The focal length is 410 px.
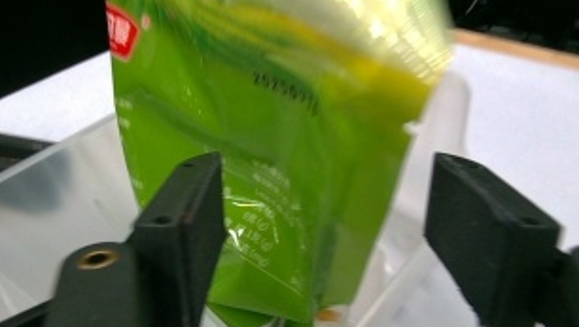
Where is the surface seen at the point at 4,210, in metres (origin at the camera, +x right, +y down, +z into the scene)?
(-0.118, 0.020, 0.168)

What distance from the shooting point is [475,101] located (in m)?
0.324

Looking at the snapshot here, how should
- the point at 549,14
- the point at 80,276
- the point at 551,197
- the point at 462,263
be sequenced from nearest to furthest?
the point at 80,276 → the point at 462,263 → the point at 551,197 → the point at 549,14

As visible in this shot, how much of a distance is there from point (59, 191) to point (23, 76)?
2.608 feet

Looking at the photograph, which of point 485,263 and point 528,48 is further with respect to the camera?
point 528,48

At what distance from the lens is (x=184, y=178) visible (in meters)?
0.089

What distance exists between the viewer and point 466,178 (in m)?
0.087

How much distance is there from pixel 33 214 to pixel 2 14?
2.590 ft

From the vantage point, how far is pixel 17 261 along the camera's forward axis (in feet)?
0.586

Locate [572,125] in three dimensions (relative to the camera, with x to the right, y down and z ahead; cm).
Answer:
(20.2, -2.7, 29.1)

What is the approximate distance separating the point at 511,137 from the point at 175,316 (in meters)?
0.282

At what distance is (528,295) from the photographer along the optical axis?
0.241 ft

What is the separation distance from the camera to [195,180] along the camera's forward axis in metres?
0.088

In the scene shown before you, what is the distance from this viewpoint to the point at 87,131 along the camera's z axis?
0.185 metres

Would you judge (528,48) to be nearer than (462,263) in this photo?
No

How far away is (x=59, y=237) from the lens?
0.617ft

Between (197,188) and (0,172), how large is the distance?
129 mm
